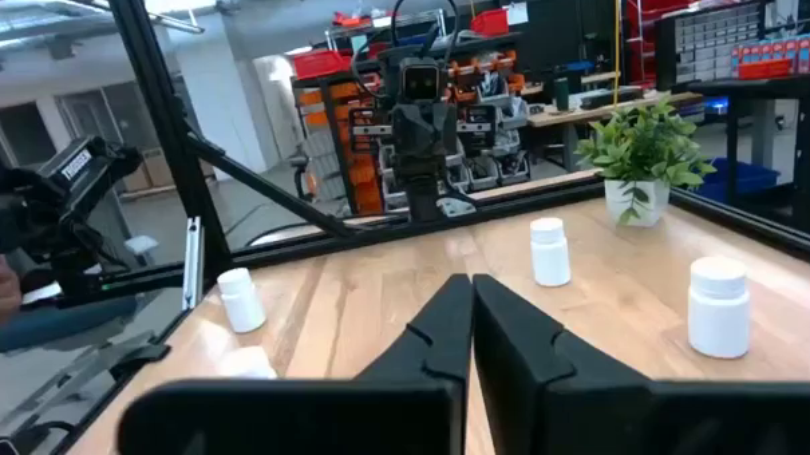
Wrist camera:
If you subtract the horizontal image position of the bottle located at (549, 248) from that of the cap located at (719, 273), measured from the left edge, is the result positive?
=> yes
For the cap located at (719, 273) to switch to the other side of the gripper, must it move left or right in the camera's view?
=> left
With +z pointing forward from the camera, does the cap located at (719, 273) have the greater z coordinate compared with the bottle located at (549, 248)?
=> no
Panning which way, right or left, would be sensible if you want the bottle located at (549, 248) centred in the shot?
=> right
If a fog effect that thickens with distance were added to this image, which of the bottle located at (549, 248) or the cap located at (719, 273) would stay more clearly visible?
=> the cap
